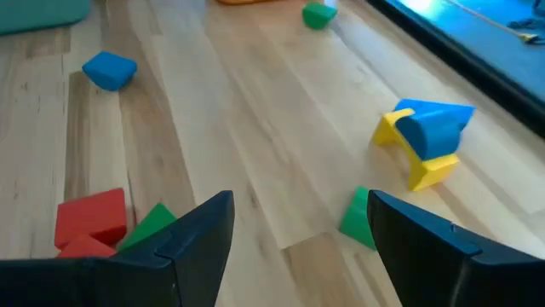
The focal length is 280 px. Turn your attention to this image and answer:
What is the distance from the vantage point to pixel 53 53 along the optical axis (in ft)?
0.988

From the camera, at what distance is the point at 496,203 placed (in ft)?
0.712

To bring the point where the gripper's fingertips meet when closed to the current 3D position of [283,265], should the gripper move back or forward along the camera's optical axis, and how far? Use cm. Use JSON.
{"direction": "forward", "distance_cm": 7.0}

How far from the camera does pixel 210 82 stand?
0.287 meters

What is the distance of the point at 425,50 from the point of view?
349 mm

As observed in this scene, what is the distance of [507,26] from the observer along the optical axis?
7.139 ft

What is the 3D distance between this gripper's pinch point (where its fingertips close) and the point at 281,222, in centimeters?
9.4

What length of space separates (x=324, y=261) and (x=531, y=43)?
2.762 metres

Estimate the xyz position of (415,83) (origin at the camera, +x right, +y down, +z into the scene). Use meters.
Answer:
(0.152, -0.077, 0.306)

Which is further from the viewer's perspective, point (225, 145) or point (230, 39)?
point (230, 39)

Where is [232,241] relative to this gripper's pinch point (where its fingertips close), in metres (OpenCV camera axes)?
(-0.041, 0.041, 0.078)

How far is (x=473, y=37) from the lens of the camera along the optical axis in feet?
6.693

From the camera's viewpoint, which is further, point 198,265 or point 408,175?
point 408,175

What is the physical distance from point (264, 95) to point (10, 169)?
0.706 feet

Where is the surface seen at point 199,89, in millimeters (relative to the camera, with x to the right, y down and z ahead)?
(-79, -65, 279)

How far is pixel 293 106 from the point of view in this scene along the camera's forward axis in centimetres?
27.2

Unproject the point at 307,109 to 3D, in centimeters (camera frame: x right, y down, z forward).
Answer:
(2.9, -4.3, 27.0)

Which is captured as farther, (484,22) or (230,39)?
(484,22)

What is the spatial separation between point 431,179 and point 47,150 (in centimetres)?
30.6

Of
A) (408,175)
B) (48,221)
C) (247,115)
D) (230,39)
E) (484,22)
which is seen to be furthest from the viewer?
(484,22)

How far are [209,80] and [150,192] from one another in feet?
0.445

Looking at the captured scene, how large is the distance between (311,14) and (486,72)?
0.692 ft

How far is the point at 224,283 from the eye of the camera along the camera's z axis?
17.1 cm

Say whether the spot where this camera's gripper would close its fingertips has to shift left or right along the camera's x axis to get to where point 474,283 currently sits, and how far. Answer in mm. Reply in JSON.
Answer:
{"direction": "right", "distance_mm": 30}

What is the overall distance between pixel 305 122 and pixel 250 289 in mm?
150

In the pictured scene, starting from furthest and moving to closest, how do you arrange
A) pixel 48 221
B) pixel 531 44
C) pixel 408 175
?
pixel 531 44
pixel 408 175
pixel 48 221

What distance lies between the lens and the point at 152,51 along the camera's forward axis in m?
0.315
